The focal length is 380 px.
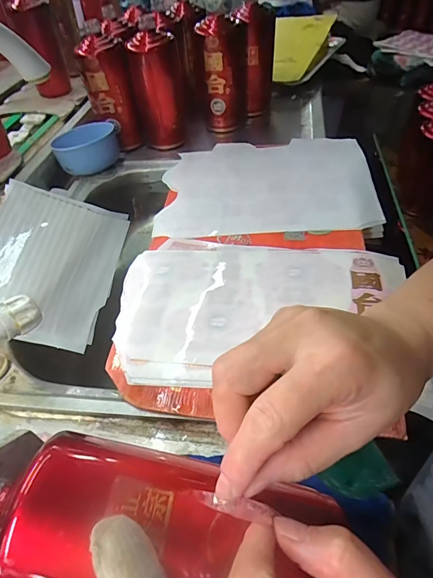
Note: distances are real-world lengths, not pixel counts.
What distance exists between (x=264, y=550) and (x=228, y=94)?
0.652 meters

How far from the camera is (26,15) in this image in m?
0.655

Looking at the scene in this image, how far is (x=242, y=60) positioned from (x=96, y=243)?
1.251 feet

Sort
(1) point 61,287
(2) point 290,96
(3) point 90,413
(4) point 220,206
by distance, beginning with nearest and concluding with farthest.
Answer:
(3) point 90,413 → (1) point 61,287 → (4) point 220,206 → (2) point 290,96

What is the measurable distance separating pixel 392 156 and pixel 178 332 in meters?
0.792

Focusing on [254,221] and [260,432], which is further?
[254,221]

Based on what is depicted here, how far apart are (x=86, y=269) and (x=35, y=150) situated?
268 mm

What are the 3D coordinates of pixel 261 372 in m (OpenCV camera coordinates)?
(0.021, 0.039, 0.175)

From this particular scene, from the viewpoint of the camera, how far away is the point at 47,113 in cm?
73.4

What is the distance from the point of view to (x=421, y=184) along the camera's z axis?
2.399ft

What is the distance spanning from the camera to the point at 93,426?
0.344m

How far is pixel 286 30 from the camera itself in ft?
3.022

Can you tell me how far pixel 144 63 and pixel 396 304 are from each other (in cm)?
53.5

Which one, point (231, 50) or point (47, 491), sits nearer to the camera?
point (47, 491)

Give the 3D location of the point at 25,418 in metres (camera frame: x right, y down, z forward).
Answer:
(-0.179, 0.121, 0.352)

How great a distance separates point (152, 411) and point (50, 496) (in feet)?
0.496

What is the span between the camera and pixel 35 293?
1.549 ft

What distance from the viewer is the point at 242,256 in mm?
460

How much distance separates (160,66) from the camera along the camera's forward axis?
583 mm

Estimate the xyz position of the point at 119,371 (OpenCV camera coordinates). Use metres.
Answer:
(-0.094, 0.080, 0.366)

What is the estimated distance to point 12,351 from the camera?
41.1 centimetres

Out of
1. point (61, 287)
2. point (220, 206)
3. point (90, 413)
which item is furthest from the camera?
point (220, 206)

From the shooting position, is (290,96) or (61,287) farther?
(290,96)
